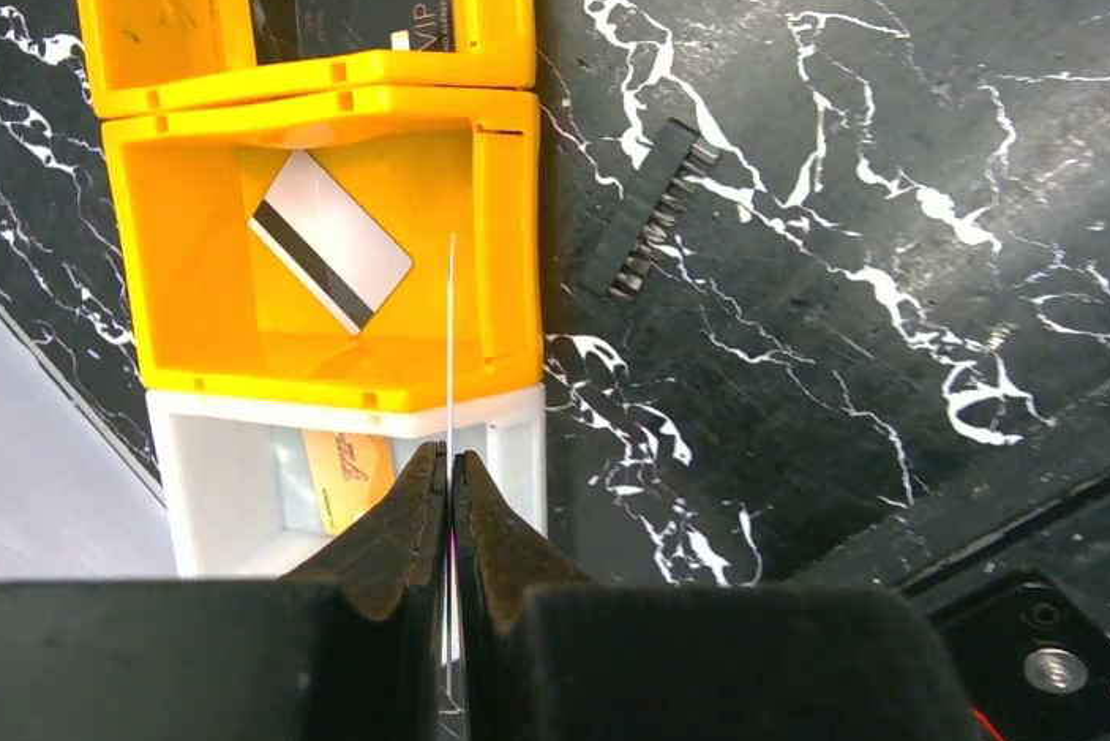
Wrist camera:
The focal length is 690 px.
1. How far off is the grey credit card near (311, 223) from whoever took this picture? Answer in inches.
13.8 inches
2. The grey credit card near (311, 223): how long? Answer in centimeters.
8.6 centimeters
